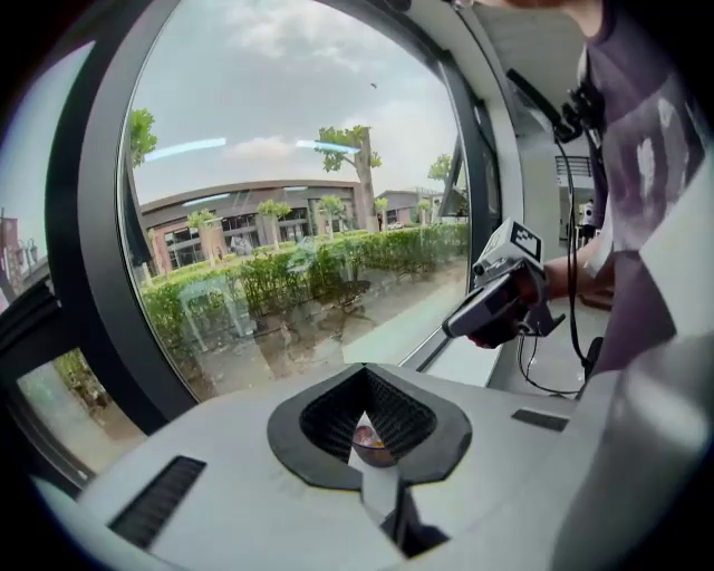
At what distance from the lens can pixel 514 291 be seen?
161 mm

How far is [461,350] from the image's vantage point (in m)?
0.739

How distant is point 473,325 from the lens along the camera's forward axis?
164mm

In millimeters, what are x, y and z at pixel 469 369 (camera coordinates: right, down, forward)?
(488, 383, 628)

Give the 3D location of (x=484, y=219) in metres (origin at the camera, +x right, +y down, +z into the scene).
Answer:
(0.825, -0.431, 0.924)

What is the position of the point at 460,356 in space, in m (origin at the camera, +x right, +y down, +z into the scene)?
(0.484, 0.349, 0.707)

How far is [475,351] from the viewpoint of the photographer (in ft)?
2.338

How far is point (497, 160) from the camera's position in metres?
1.149

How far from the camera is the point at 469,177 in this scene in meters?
0.848

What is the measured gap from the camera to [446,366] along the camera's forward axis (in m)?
0.673

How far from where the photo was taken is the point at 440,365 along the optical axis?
685mm

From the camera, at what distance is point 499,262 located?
192 mm
